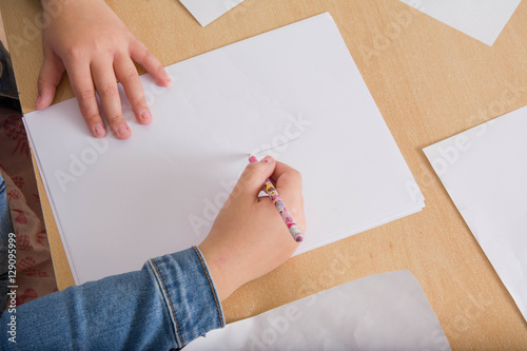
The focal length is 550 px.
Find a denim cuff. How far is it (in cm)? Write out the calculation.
Pixel: (188, 294)
Endpoints: (174, 253), (202, 334)
Apparent size = √((202 − 174)² + (334 − 253)²) = 86 px
True size ≈ 7.2 cm
Depth = focal length × true size ÷ apparent size = 550 × 7.2 ÷ 86 = 46.0 cm
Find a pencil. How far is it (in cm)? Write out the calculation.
Pixel: (280, 207)
Endpoints: (250, 155), (300, 240)
Apparent size = √((300 − 250)² + (240 − 155)²) = 99 px
True size ≈ 8.6 cm
Depth = focal length × true size ÷ apparent size = 550 × 8.6 ÷ 99 = 47.8 cm
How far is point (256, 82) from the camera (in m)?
0.556
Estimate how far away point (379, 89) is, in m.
0.554
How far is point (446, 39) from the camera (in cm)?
57.8
